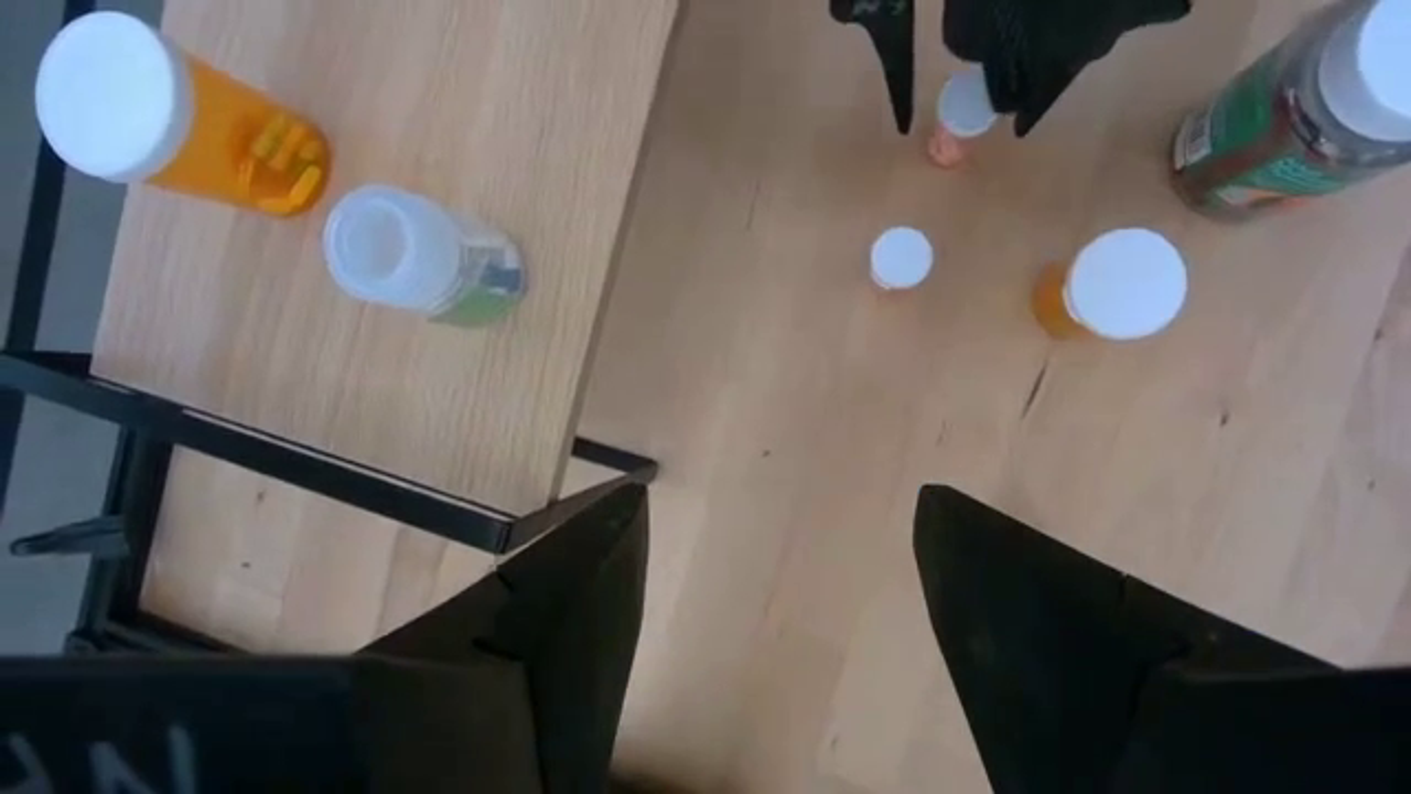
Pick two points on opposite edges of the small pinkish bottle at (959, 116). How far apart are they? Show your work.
True span ~ 2.3 cm
Endpoints: (940, 100), (981, 134)
Apparent span = sqrt((981 - 940)**2 + (134 - 100)**2) = 53 px
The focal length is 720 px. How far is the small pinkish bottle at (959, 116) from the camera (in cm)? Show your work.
Depth = focal length * true span / apparent span = 720 * 2.3 / 53 = 31.2 cm
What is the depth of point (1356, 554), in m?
0.344
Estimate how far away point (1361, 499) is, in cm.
34.3
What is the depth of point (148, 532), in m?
0.436
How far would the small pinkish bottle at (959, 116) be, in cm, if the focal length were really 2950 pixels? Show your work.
Depth = focal length * true span / apparent span = 2950 * 2.3 / 53 = 128.0 cm
